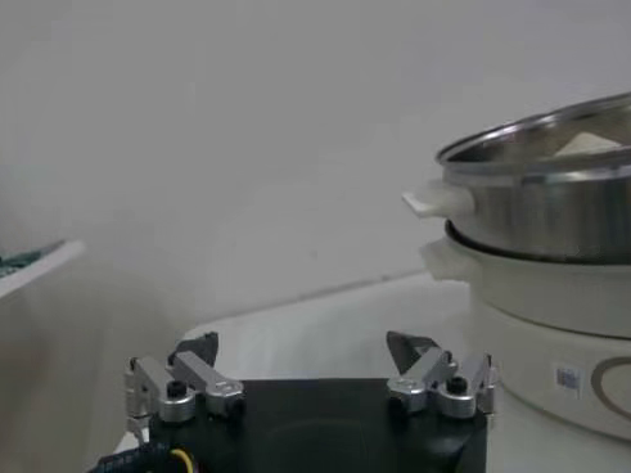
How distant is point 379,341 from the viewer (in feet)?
1.765

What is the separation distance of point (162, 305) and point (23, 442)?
0.452m

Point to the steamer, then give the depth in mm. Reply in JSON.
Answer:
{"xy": [586, 193], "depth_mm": 267}

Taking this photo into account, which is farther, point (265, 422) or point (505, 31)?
point (505, 31)

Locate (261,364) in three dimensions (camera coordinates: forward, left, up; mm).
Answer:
(548, 71, -167)

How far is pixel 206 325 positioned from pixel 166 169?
275 millimetres

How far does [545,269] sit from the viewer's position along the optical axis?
0.982ft

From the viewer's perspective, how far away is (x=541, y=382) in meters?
0.342

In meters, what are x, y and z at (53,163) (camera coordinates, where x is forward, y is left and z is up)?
(0.680, 0.445, 0.123)

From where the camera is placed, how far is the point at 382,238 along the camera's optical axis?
70.9cm

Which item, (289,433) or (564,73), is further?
(564,73)

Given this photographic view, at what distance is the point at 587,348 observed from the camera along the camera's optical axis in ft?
0.999

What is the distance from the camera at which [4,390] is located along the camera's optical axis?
787 millimetres

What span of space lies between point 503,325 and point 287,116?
0.446m

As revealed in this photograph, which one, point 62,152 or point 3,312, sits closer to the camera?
point 62,152

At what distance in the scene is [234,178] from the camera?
26.98 inches

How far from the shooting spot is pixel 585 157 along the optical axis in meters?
0.262

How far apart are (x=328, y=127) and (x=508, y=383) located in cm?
43.7
